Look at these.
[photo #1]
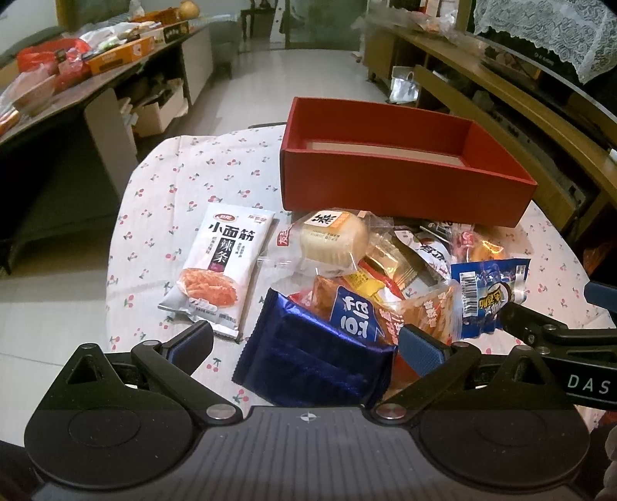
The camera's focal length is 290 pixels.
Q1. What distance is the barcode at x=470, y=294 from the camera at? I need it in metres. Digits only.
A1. 0.223

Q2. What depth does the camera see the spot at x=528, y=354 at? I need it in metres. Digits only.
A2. 0.073

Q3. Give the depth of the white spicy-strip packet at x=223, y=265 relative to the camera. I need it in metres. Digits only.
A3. 0.242

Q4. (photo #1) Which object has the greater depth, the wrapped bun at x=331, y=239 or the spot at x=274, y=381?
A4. wrapped bun at x=331, y=239

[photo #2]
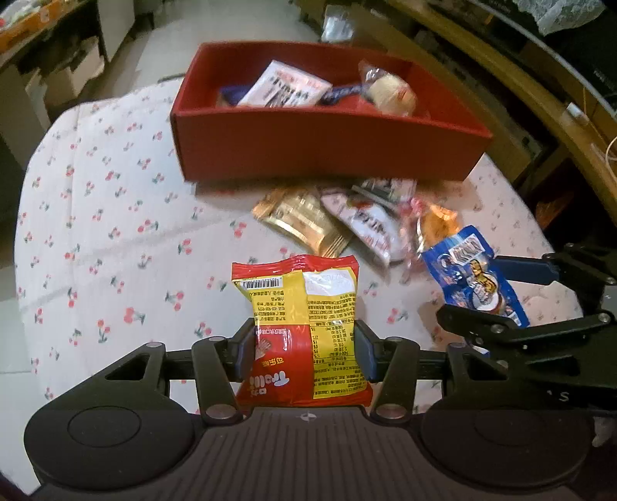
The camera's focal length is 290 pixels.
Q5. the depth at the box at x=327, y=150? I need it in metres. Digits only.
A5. 0.218

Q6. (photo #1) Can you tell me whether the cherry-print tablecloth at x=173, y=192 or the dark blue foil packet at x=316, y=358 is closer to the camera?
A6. dark blue foil packet

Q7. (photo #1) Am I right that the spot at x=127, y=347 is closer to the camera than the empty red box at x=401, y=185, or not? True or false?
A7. true

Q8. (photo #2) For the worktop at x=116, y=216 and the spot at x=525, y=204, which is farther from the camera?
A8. spot at x=525, y=204

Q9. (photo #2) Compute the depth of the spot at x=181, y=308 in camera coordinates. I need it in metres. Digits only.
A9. 0.192

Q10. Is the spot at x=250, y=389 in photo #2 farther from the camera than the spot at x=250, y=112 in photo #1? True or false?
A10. false

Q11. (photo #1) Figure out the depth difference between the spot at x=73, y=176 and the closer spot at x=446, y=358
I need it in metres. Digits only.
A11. 0.296

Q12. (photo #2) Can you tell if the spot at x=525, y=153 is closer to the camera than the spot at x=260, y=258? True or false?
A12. false

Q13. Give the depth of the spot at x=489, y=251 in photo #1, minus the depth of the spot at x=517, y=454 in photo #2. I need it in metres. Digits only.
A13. 0.214

